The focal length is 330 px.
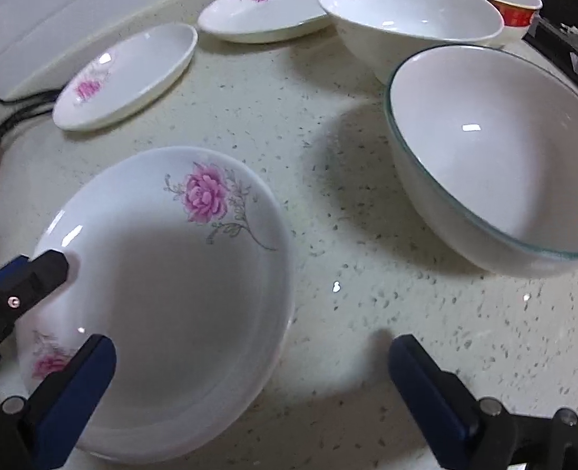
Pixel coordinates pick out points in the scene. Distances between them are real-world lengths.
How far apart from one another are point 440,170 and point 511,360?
9.5cm

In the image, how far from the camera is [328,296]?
139 millimetres

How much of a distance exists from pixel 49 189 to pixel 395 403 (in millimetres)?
291

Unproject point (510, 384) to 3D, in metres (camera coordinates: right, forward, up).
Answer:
(0.097, 0.104, -0.061)

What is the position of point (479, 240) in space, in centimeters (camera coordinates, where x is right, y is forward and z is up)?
(5.4, 8.1, -0.1)

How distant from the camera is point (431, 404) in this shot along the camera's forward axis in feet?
0.24

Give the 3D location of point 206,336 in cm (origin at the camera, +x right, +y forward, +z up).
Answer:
(-3.7, 13.8, -4.6)

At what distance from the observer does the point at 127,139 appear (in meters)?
0.22

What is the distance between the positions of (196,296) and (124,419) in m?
0.07

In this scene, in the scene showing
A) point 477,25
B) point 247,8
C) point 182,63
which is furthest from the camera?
point 247,8

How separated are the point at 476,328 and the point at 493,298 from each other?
0.055 feet

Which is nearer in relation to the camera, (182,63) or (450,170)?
(450,170)

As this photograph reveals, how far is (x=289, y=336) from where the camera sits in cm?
13.3

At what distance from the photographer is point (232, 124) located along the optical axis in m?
0.20

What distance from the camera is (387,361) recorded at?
120mm

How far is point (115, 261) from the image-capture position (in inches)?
6.34

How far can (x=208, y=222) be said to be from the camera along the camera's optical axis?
0.525 feet

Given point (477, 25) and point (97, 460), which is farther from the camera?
point (477, 25)

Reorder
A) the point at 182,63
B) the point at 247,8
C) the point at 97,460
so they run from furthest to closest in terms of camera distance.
the point at 247,8
the point at 182,63
the point at 97,460

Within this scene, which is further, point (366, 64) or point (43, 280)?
point (366, 64)

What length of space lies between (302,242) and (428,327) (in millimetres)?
70

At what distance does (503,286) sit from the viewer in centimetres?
12.4

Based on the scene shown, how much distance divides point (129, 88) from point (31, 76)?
18.6cm
